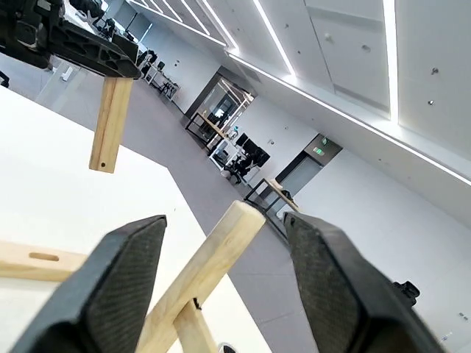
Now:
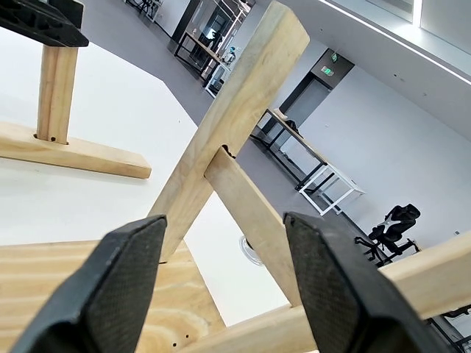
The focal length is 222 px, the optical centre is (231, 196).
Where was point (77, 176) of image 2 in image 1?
hidden
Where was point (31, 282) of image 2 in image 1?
out of view
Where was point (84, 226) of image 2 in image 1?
out of view
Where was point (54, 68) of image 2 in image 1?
moved
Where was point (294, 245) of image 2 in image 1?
on the gripper
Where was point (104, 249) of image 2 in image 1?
on the gripper
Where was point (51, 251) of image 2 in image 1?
out of view
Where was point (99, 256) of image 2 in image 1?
on the gripper
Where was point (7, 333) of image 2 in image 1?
out of view
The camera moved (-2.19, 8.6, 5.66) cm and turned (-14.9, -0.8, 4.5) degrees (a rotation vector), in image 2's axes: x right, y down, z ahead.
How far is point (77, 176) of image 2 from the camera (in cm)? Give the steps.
In image 1: hidden, so can't triangulate
Depth ≈ 24.5 cm
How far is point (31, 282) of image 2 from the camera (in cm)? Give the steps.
In image 1: out of view, so can't triangulate
Depth ≈ 15.3 cm
